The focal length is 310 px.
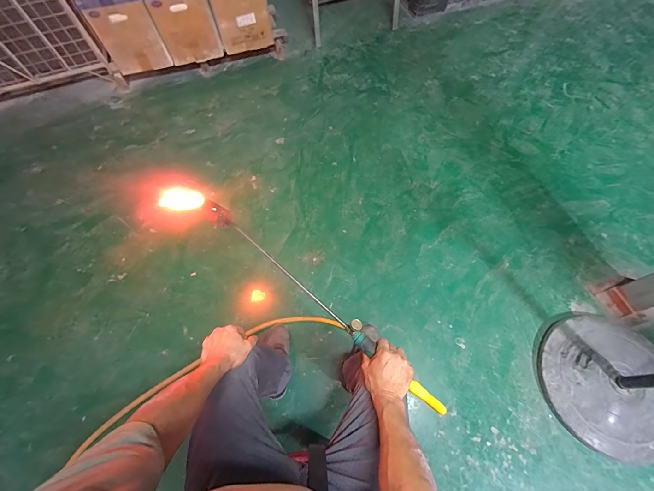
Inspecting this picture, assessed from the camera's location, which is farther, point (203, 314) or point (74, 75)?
point (74, 75)

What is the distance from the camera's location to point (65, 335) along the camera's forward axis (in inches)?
45.92

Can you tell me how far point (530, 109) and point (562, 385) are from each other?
53.87 inches

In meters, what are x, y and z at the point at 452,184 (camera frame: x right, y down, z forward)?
(0.587, -0.285, 1.426)

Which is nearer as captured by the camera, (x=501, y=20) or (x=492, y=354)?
(x=492, y=354)

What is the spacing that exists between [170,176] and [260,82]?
76.7 cm

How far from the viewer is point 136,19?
58.59 inches

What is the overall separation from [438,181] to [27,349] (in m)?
1.794

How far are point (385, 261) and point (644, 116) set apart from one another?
1.573 meters

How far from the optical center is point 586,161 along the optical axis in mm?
1439

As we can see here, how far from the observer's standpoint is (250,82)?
1761mm

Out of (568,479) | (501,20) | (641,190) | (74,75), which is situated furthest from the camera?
(501,20)

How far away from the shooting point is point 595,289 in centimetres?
117.1

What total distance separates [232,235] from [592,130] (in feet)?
5.993

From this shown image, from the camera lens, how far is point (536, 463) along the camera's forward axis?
3.138 ft

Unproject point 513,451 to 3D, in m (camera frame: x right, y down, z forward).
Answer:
(0.592, 0.653, 0.969)

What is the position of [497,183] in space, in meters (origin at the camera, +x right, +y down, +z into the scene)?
(0.807, -0.291, 1.445)

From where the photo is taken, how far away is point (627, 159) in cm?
144.0

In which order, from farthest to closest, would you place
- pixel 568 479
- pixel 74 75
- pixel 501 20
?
pixel 501 20, pixel 74 75, pixel 568 479

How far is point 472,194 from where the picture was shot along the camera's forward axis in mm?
1401

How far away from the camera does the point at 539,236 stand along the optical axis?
129.0 centimetres

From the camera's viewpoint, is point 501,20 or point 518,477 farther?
point 501,20

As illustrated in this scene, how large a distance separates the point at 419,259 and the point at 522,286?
41.0 centimetres
